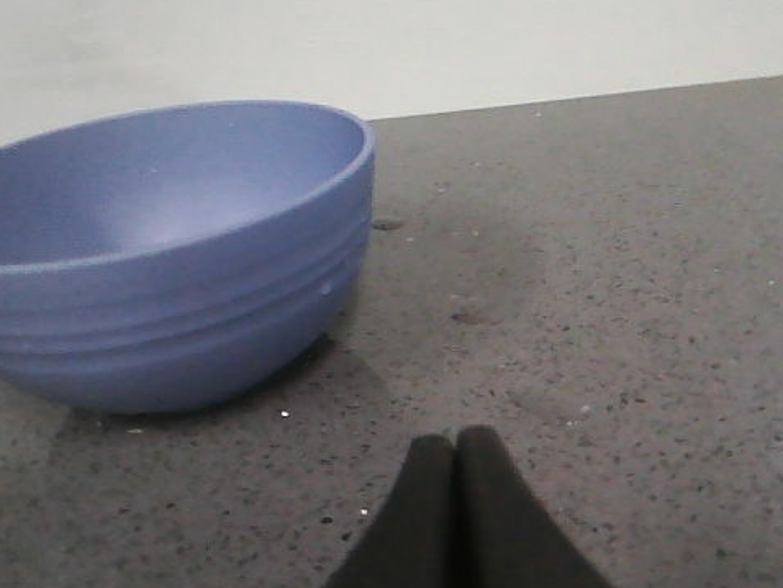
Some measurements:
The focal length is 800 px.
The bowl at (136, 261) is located 0.12 m from the end effector's fingertips.
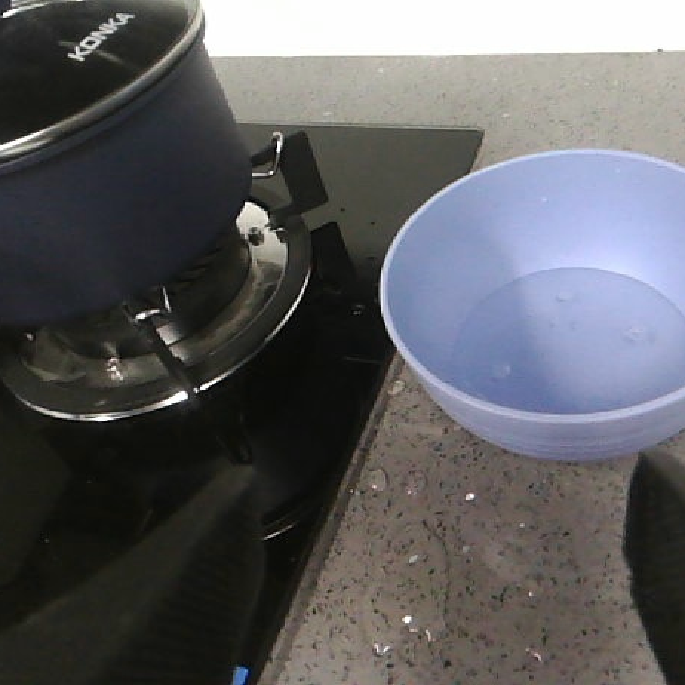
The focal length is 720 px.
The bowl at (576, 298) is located 0.24 m from the end effector's fingertips.
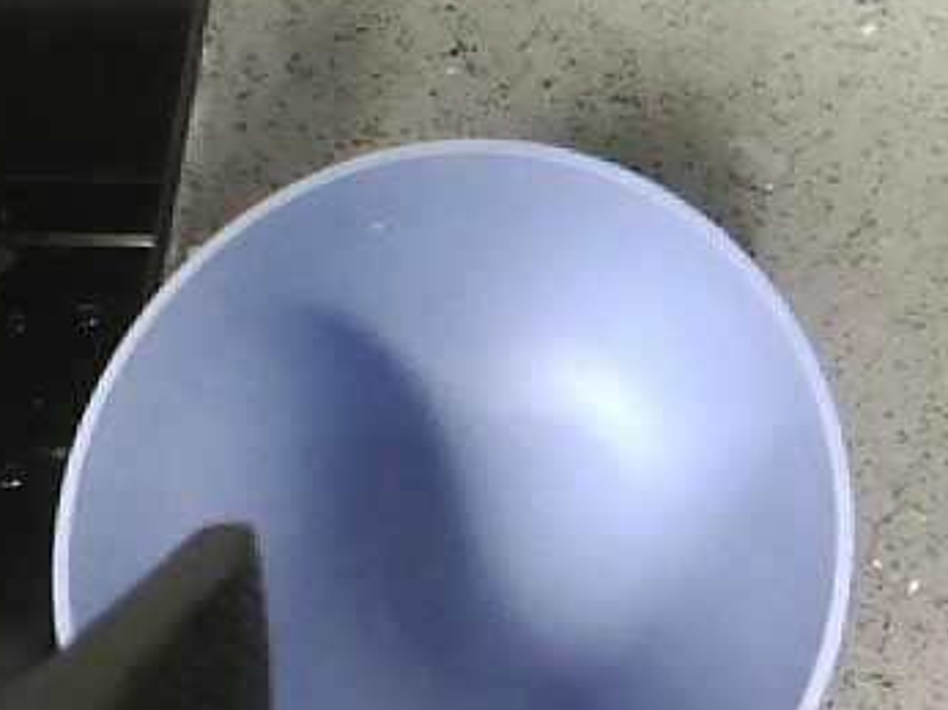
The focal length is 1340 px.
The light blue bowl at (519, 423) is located 0.20 m from the end effector's fingertips.
